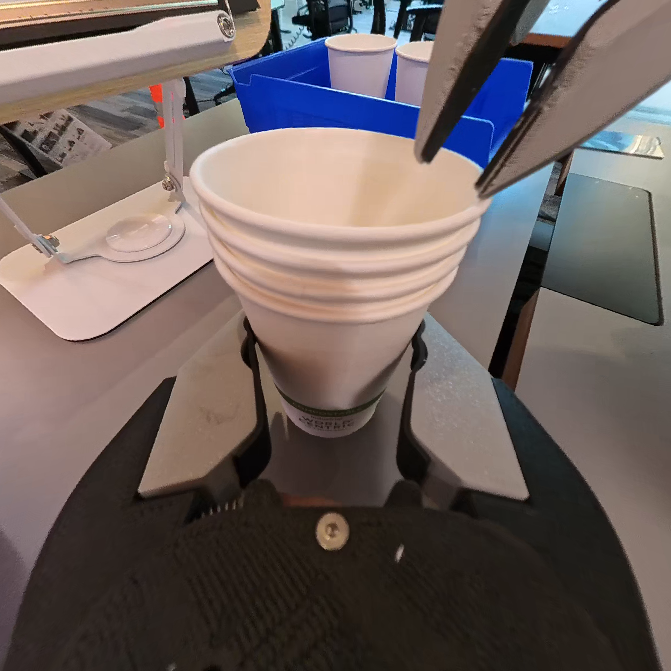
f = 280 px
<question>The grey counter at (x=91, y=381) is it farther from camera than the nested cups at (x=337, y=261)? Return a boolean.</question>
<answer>True</answer>
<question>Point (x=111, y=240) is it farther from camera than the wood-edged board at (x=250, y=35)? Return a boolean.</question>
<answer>True</answer>
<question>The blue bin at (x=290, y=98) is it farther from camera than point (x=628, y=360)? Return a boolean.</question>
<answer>True</answer>
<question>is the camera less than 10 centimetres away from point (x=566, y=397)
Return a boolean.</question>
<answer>False</answer>
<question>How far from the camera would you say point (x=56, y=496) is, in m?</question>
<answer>Point (x=56, y=496) sits about 0.161 metres away.</answer>
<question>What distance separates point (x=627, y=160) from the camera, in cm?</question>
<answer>Roughly 40.9 centimetres from the viewpoint.</answer>
